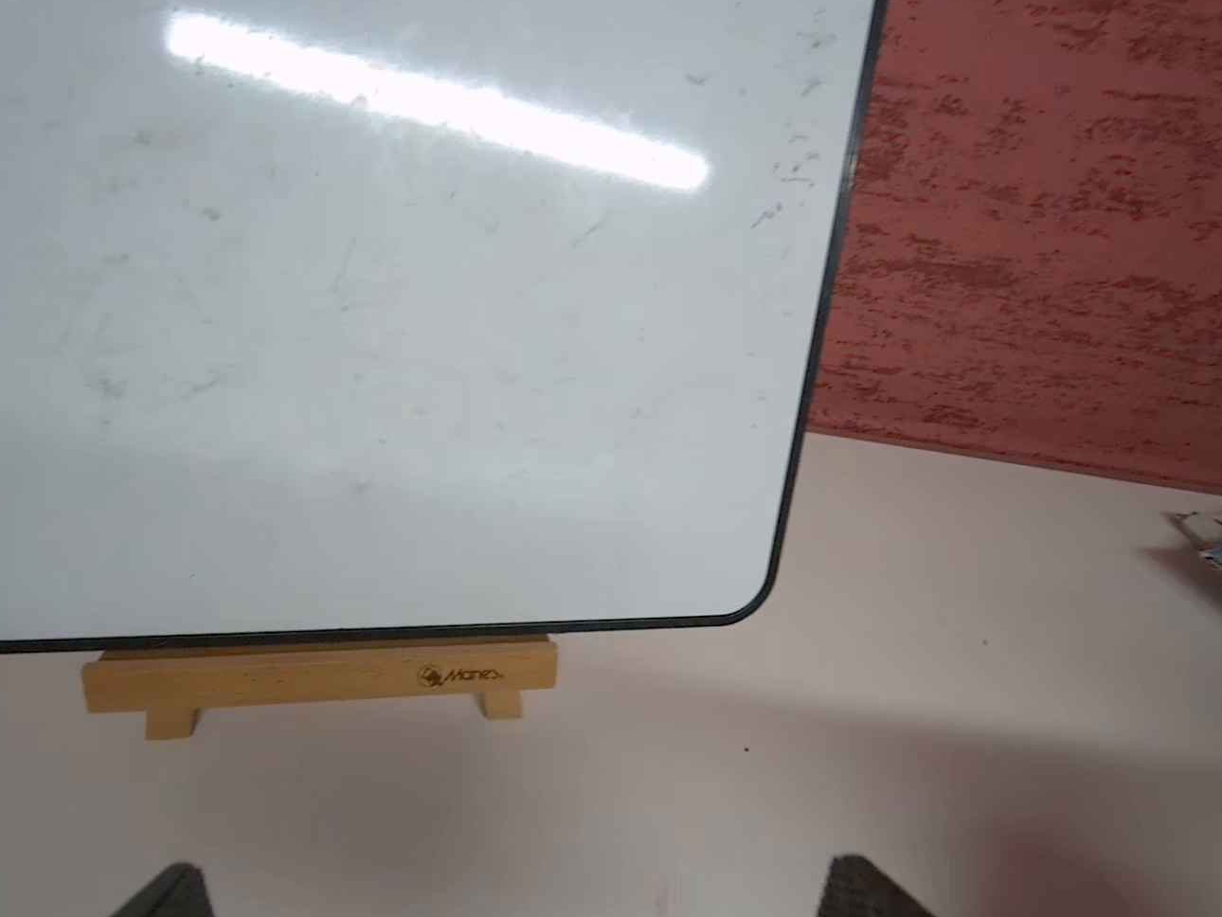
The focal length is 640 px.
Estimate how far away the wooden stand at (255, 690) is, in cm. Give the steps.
Physical span: about 19.0 cm
Edges: (84, 697), (556, 680)
Apparent span = sqrt((556 - 84)^2 + (697 - 680)^2) = 472 px
Depth = focal length * physical span / apparent span = 640 * 19.0 / 472 = 25.8 cm
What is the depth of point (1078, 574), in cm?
45.3
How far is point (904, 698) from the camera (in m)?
0.363
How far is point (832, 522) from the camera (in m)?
0.456
